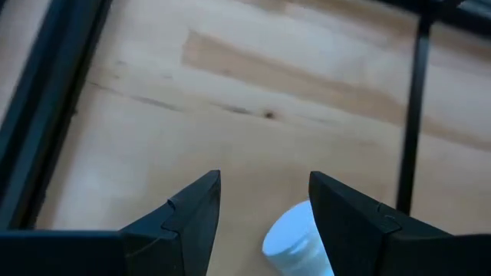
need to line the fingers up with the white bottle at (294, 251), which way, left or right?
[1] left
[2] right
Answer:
2
